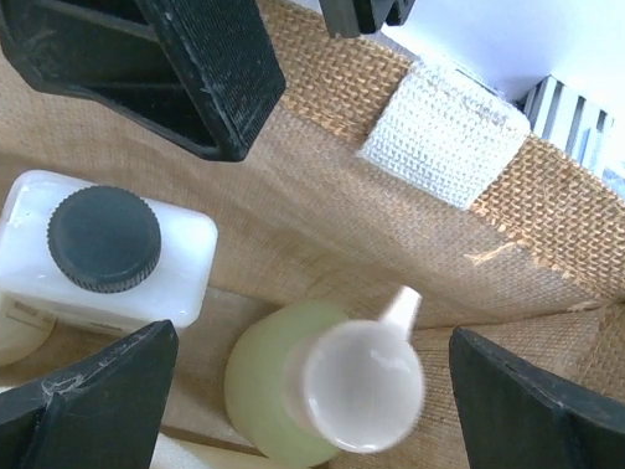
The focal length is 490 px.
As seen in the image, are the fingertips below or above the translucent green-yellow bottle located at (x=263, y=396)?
The fingertips appear above the translucent green-yellow bottle located at (x=263, y=396) in the image.
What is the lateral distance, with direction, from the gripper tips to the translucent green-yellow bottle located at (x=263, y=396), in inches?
From here, 1 in left.
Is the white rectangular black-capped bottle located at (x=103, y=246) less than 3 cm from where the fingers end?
no
